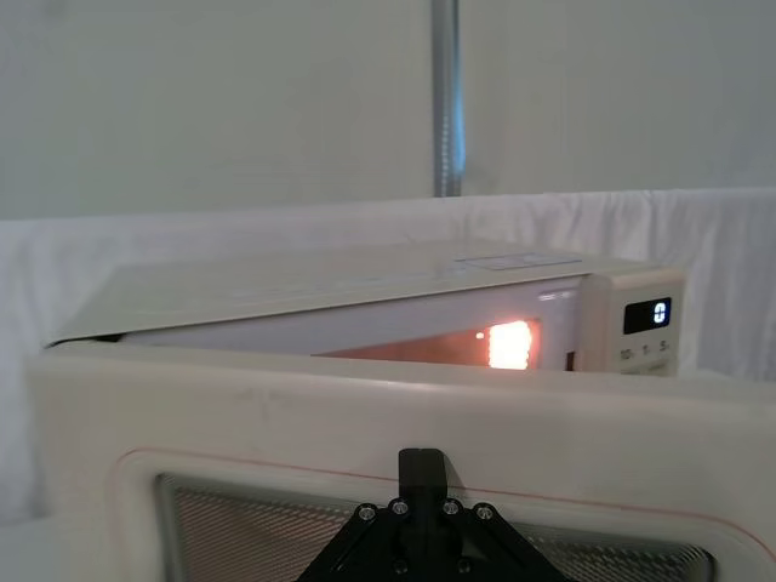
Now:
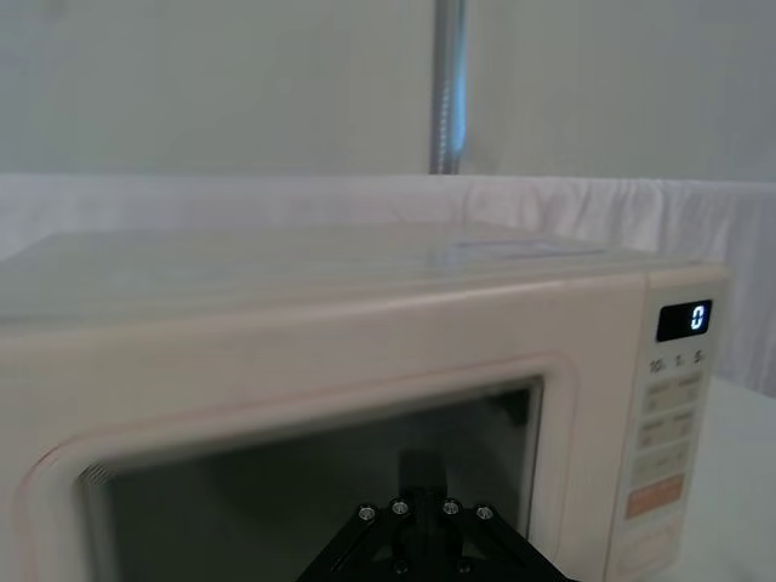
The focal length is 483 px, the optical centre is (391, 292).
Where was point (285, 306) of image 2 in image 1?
[324, 314]
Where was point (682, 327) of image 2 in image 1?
[646, 322]
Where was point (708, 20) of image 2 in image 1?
[688, 38]
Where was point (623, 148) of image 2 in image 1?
[616, 160]
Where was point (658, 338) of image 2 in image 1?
[625, 331]
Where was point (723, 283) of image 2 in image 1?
[679, 283]
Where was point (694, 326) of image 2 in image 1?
[657, 320]
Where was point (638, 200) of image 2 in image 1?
[627, 210]
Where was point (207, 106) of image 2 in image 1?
[232, 145]
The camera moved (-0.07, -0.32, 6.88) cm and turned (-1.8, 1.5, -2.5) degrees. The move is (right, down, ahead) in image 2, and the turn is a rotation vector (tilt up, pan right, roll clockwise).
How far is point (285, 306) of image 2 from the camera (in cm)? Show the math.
Same point in image 1: (324, 314)
Lens distortion: small
With the camera's turn undone = (324, 314) rotated by (1.8, -1.5, 2.5) degrees = (311, 296)
Disparity in x = 311 − 285 = 26 px
Pixels from centre = 311 − 391 = -80 px
Depth = (focal length × move right − pixels from centre × move ahead) ÷ disparity = (483 × (-0.07) − (-80) × 6.88) ÷ 26 = (-33.81 − (-550.4)) ÷ 26 = 516.59 ÷ 26 = 19.9 cm
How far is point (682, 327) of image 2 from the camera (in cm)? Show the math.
Same point in image 1: (646, 322)
Lens distortion: small
With the camera's turn undone = (646, 322) rotated by (1.8, -1.5, 2.5) degrees = (628, 317)
Disparity in x = 628 − 682 = -54 px
Pixels from centre = 628 − 391 = 237 px
Depth = (focal length × move right − pixels from centre × move ahead) ÷ disparity = (483 × (-0.07) − 237 × 6.88) ÷ (-54) = (-33.81 − 1630.56) ÷ (-54) = -1664.37 ÷ (-54) = 30.8 cm
